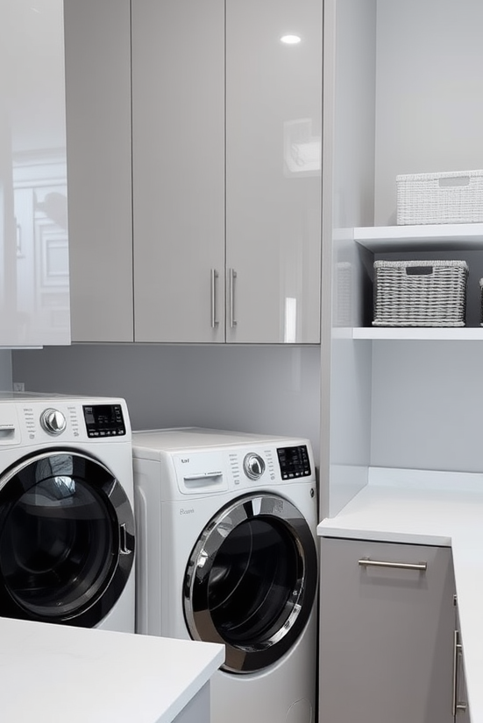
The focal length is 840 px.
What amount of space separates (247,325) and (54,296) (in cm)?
128

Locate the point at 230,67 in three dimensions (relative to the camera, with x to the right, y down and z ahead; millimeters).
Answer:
(-29, -883, 2687)

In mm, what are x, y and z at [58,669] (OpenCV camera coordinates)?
(-269, 450, 1195)

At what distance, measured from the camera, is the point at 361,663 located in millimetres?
2384

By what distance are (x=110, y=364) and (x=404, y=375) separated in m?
1.12

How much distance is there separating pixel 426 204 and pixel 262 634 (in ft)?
4.66

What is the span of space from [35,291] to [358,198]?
172 cm

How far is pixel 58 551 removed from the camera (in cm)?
227

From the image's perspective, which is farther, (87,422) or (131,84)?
(131,84)

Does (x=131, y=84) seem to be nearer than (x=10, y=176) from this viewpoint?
No

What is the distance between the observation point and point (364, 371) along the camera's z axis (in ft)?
9.76

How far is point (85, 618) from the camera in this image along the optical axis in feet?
7.45

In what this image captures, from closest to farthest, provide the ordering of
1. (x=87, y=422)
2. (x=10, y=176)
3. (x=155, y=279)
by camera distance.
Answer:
1. (x=10, y=176)
2. (x=87, y=422)
3. (x=155, y=279)

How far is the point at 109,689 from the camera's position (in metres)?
1.13

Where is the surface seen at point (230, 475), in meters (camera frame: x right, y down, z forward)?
(-0.03, 0.34, 2.45)

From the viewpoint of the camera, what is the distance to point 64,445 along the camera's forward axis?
226 cm

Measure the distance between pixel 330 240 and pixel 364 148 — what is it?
1.85 feet

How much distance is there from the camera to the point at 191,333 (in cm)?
273

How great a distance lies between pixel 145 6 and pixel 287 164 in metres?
0.70

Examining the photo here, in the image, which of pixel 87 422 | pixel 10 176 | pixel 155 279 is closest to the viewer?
pixel 10 176

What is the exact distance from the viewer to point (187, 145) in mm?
2744

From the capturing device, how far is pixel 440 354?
9.77 ft
